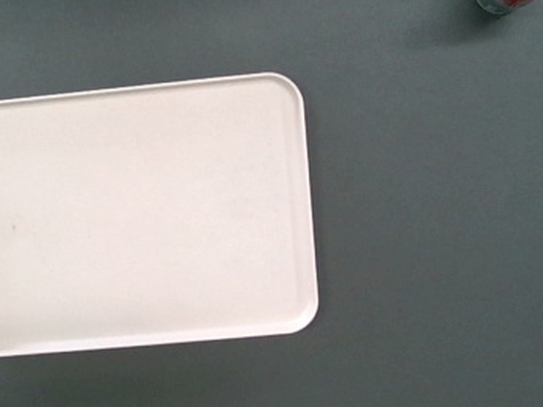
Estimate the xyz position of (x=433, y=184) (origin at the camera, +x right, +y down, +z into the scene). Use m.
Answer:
(0.162, -0.019, 0.614)

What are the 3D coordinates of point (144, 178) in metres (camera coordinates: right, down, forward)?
(-0.129, -0.026, 0.591)

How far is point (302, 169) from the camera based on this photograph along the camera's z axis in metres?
0.600

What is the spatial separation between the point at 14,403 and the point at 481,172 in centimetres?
55.1

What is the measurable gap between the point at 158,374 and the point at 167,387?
1.8 cm

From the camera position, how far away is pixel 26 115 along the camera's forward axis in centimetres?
57.6

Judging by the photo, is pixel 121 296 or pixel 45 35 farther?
pixel 121 296

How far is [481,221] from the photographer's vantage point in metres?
0.622

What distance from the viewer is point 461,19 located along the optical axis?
1.951 feet

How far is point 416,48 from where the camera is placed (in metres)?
0.595

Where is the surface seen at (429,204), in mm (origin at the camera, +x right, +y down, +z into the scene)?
(159, 1, 616)

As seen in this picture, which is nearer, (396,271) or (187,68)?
(187,68)

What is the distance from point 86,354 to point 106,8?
35.7 cm

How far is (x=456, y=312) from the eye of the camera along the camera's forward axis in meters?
0.633

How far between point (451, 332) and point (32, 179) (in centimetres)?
46.5

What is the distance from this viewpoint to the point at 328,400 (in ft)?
2.087

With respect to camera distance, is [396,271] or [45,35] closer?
[45,35]

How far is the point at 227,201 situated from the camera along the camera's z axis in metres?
0.599

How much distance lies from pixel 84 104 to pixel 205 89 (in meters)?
0.122

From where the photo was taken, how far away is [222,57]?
1.914 feet

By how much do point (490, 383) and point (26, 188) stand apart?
0.530 metres
